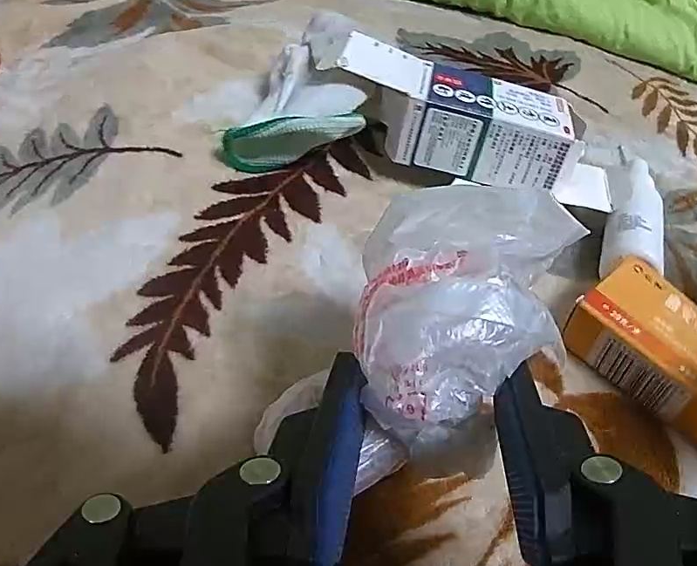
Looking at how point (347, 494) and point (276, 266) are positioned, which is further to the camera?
point (276, 266)

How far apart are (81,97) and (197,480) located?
202 millimetres

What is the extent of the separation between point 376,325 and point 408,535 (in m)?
0.07

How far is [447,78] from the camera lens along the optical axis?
22.4cm

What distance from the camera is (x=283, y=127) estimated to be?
0.688 ft

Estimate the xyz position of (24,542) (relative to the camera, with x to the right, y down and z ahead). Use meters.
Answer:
(-0.093, 0.074, 0.117)

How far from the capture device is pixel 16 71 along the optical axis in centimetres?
25.7

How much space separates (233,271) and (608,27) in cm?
40.3

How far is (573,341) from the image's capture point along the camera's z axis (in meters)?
0.19

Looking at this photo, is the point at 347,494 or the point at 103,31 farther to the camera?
the point at 103,31

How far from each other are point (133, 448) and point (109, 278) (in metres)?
0.07

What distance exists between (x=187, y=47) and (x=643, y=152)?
286mm

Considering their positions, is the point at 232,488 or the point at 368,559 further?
the point at 368,559

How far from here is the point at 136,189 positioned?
20.9 centimetres

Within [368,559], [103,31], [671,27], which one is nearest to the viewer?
[368,559]

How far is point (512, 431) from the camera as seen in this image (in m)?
0.09

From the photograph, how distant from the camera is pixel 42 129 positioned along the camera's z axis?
22.6 cm

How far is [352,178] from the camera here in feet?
0.80

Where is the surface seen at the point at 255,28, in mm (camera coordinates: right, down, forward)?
(-62, -154, 301)

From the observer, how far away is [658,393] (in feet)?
0.56

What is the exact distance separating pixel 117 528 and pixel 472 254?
8.2cm

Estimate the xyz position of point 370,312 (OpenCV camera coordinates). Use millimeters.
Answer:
(4, 6, 107)

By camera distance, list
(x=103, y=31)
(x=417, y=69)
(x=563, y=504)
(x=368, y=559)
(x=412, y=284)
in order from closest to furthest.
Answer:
1. (x=563, y=504)
2. (x=412, y=284)
3. (x=368, y=559)
4. (x=417, y=69)
5. (x=103, y=31)
